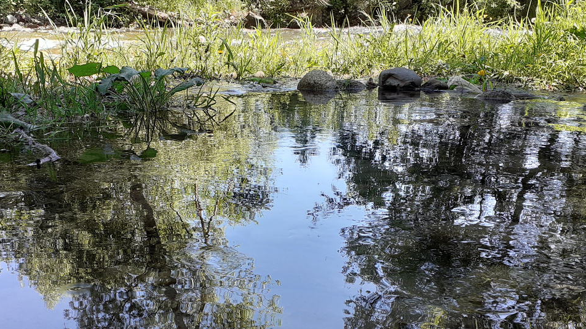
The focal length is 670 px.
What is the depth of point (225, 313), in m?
1.471
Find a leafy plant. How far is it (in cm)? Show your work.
Pixel: (135, 85)
Edges: (67, 70), (202, 84)
Apparent size = √((202 - 67)² + (84 - 70)²) = 136 px
Real size ≈ 62.2 cm
Depth = focal length × real size / apparent size = 670 × 62.2 / 136 = 306.4 cm
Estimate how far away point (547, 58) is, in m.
4.635
